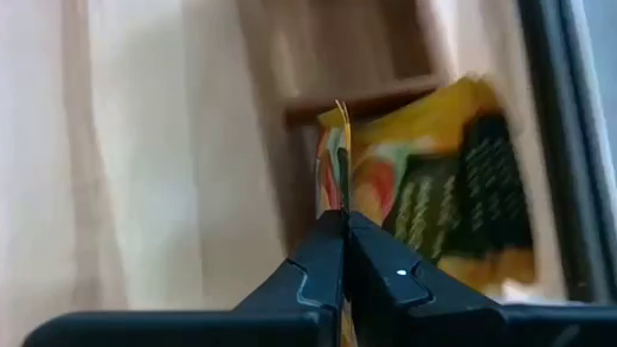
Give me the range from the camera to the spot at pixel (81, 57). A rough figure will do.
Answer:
7 in
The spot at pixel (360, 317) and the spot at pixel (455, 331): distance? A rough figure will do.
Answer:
2 in
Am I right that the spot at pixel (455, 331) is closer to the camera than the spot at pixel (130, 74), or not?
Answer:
yes
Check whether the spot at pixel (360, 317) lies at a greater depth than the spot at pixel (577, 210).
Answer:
no
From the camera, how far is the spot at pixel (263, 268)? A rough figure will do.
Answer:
7 in
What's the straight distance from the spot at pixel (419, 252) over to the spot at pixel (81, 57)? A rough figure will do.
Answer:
7 in
